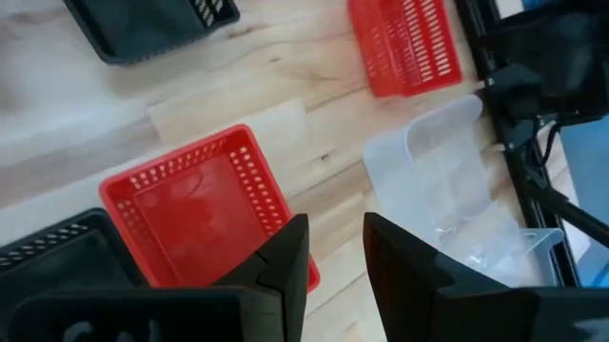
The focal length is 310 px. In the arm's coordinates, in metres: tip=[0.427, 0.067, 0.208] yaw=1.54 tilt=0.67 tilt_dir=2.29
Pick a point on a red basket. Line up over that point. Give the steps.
Red basket: at (195, 214)
Where the gripper would land: (210, 212)
Gap right in the picture: about -0.013 m
Gap up in the picture: about -0.001 m
Picture right, in the arm's axes = (cos(yaw), sin(yaw)) = (cos(1.54), sin(1.54)) = (0.031, 1.000)
Picture up, in the arm's axes = (-sin(yaw), cos(yaw)) = (-1.000, 0.031)
Move = gap right * picture right + gap up * picture up = -0.013 * (0.031, 1.000) + (-0.001) * (-1.000, 0.031) = (0.001, -0.013) m
New position = tip + move = (0.427, 0.067) + (0.001, -0.013) = (0.428, 0.054) m
Distance to move = sqrt(0.001^2 + (-0.013)^2) = 0.013 m
Lined up before the move (within 0.02 m)? 0.013 < 0.02, so yes
